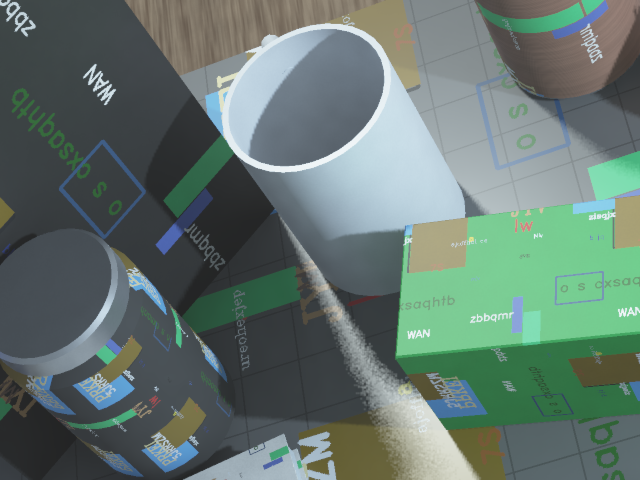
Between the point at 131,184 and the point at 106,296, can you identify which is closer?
the point at 106,296

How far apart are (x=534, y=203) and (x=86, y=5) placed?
238 millimetres

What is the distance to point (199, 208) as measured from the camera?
838 millimetres

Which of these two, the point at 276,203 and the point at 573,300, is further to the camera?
the point at 276,203

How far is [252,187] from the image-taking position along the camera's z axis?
85.9 cm

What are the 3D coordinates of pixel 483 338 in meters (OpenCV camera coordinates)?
(0.068, 0.041, 0.706)

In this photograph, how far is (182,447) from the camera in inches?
31.11

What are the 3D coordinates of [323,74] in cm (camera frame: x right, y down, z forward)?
(0.2, -7.9, 80.8)

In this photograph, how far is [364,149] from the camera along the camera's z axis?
0.74 meters

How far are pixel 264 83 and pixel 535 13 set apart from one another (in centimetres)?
13.0

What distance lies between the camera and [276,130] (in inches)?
32.10

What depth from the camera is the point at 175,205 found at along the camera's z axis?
825 millimetres

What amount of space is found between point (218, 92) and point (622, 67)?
229mm

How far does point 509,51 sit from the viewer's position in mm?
827

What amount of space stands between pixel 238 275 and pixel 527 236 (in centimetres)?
19.2

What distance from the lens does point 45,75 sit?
0.73 meters

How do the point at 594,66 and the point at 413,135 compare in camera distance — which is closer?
the point at 413,135

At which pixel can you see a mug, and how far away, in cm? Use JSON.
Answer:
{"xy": [350, 186], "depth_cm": 75.4}
